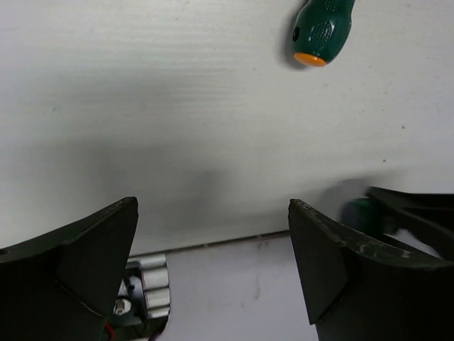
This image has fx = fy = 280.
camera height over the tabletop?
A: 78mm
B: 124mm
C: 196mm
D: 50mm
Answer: C
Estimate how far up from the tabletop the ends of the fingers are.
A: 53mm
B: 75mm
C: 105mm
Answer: B
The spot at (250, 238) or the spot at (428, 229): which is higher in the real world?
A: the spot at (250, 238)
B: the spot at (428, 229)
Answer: B
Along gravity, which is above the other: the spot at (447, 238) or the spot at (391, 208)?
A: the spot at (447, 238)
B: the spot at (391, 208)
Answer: A
